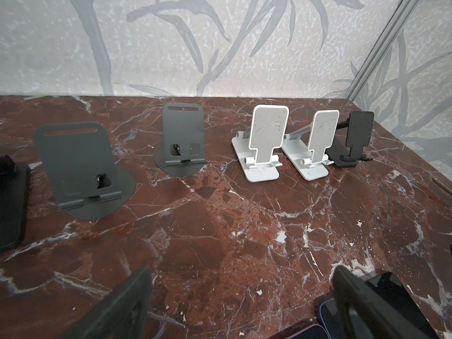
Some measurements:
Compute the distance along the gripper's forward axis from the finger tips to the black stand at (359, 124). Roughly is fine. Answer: 32 cm
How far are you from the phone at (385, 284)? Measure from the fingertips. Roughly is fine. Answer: 27 cm
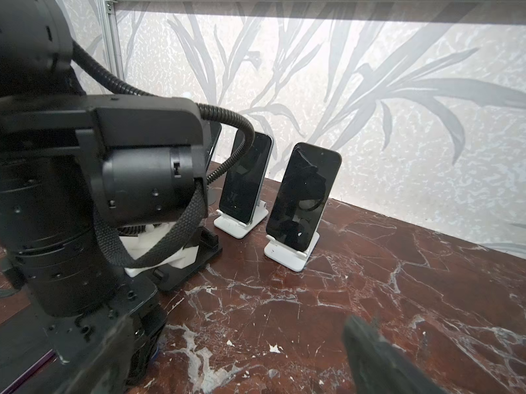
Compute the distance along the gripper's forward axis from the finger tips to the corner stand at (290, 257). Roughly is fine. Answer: 22 cm
